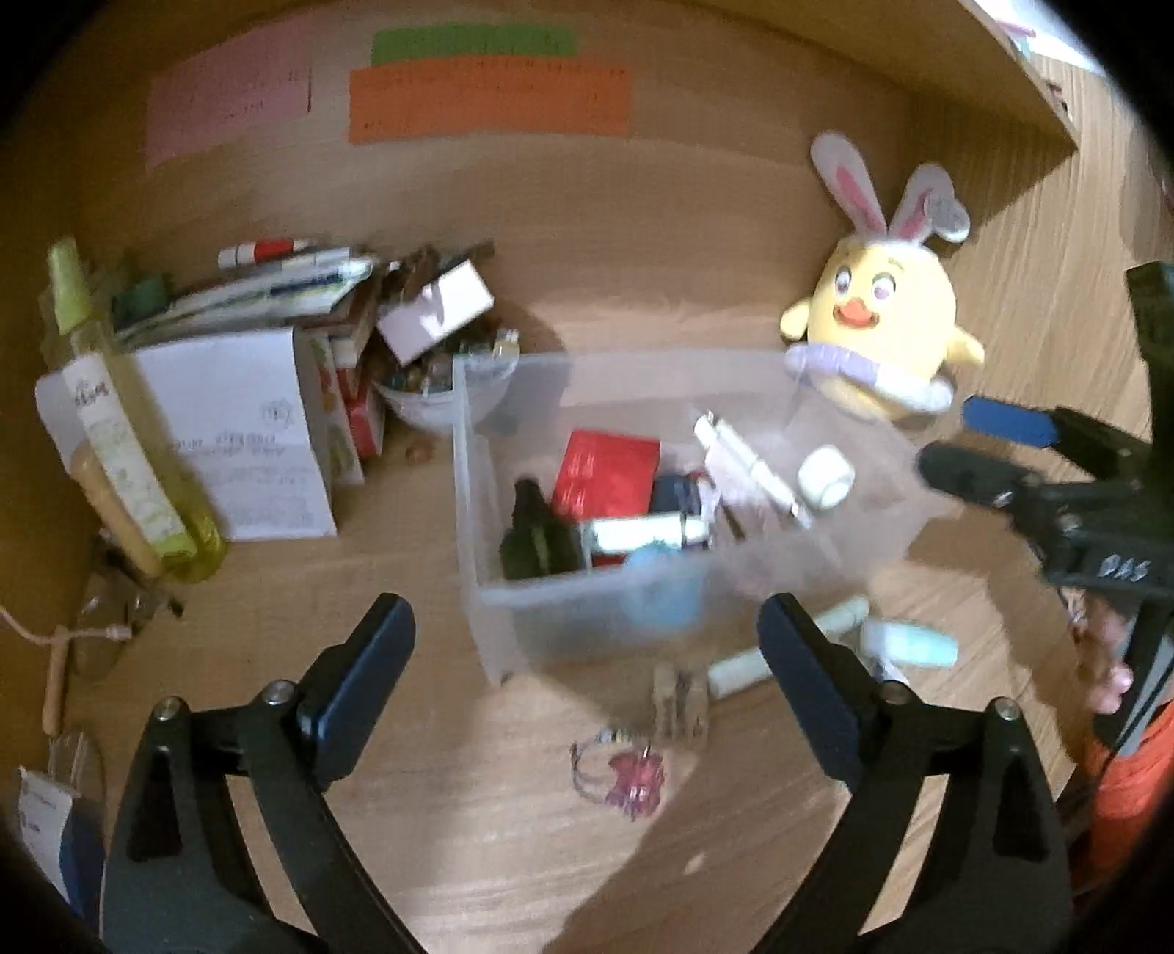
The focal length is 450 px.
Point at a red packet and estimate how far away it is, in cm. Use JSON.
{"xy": [605, 475], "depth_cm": 26.0}
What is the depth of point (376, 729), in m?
0.165
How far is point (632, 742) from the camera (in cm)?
17.3
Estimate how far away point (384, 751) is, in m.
0.158
